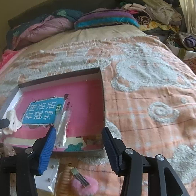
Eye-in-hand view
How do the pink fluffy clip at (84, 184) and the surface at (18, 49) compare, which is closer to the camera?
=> That's the pink fluffy clip at (84, 184).
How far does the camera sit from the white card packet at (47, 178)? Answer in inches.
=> I'd estimate 5.2 in.
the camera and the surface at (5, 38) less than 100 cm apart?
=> No
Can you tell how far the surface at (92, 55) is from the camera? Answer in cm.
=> Looks like 46.1 cm.
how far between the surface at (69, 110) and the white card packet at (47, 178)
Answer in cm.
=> About 15.9 cm.
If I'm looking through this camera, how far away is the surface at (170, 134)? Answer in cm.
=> The depth is 18.0 cm.
